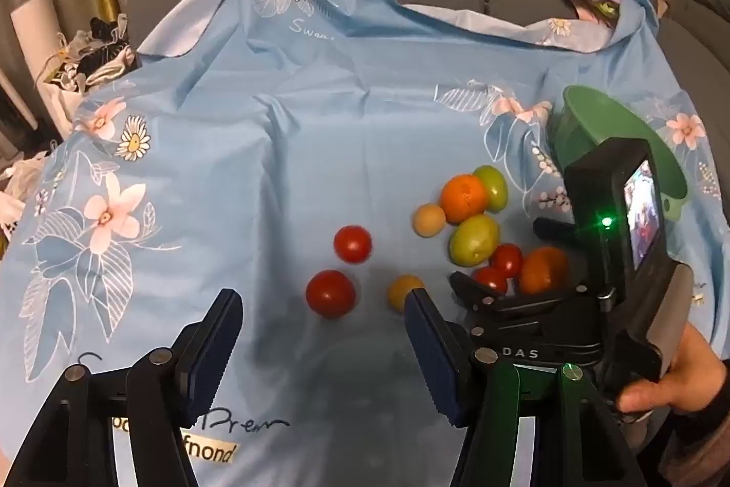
Q: Can I get the width of the small yellow fruit near (429, 219)? No need to be exact. Use a full sentence.
A: Width-wise, the small yellow fruit near (429, 219) comes in at 3 cm.
Q: To pick up the red tomato near (329, 294), how wide is it across? No need to be exact. Use a full sentence.
A: The physical width of the red tomato near (329, 294) comes out to 3 cm.
Q: Tell me the distance from the viewpoint to the red tomato near (329, 294). No need to be exact. Use a full sentence.
A: The z-distance from the camera to the red tomato near (329, 294) is 19 cm.
Q: Estimate how far from the lens the green fruit near (474, 240) is. No need to be exact. Use a full sentence.
A: Along the camera's viewing axis, the green fruit near (474, 240) is 21 cm out.
Q: What distance is the orange near (463, 199) from the camera at? No need to be exact. Use a full sentence.
A: Relative to the camera, the orange near (463, 199) sits at a depth of 23 cm.
